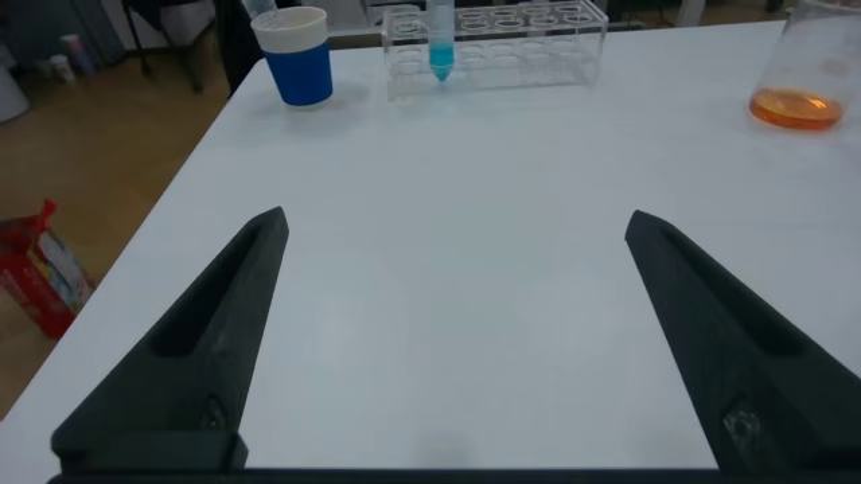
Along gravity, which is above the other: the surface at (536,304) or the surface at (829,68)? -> The surface at (829,68).
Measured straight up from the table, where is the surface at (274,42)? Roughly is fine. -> 80 millimeters.
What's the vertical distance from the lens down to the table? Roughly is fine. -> 228 millimeters.
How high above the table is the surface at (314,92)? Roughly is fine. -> 21 millimeters.
